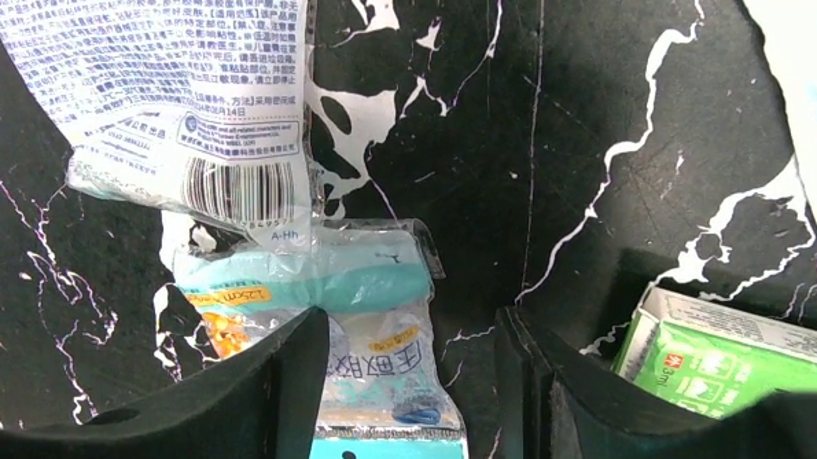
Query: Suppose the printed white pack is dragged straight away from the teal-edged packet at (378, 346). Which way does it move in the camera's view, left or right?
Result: left
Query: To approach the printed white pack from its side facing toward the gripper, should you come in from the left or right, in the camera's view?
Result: right
